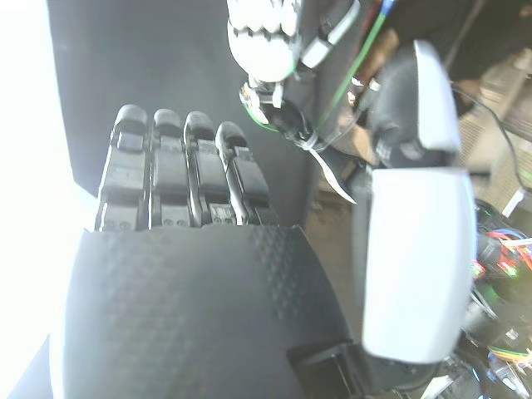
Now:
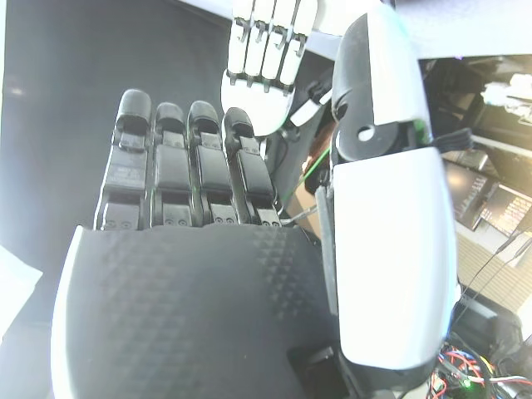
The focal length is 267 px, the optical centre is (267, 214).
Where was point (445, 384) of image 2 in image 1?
[484, 270]
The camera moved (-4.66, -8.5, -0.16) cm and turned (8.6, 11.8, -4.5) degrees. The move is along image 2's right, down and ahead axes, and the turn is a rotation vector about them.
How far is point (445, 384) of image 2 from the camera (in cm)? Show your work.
Match in image 1: (484, 270)
Lens distortion: too large to triangulate
Depth ≈ 30.2 cm
